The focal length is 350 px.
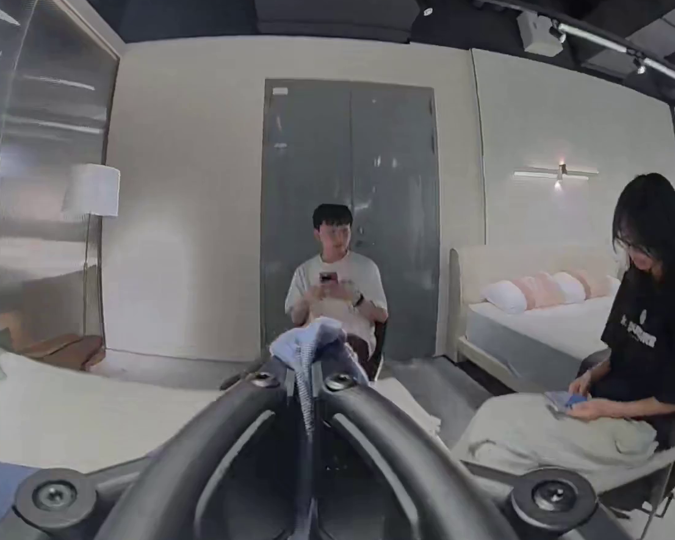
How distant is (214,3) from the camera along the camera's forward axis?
2.331 m

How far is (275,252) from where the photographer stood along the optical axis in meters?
2.634

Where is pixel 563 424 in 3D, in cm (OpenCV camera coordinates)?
(58.6, 42.7, 74.2)

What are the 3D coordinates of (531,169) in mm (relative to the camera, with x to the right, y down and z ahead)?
(1806, -852, 2797)

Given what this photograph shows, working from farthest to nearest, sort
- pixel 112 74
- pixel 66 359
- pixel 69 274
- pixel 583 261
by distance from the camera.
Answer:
pixel 583 261
pixel 112 74
pixel 69 274
pixel 66 359

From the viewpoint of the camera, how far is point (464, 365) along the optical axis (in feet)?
8.411

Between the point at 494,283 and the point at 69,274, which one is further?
the point at 494,283

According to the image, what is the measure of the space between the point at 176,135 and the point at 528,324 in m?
2.900

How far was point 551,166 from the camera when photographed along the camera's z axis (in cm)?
281.6

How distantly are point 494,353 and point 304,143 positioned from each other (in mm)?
2068

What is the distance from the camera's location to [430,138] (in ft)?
8.817

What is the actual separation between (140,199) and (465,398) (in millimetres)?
2813

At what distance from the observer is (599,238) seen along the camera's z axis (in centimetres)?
294.1

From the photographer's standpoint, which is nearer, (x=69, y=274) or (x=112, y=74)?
(x=69, y=274)

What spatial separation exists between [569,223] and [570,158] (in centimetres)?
64.0

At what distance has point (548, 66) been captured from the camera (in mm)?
2729

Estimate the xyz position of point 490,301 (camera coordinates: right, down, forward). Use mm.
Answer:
(1151, 269, 2472)

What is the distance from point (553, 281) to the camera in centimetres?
240.2

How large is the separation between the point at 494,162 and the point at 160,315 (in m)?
3.098

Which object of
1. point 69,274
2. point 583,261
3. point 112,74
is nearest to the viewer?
point 69,274

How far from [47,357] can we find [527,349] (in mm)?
2503

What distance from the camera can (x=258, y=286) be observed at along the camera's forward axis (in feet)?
8.662
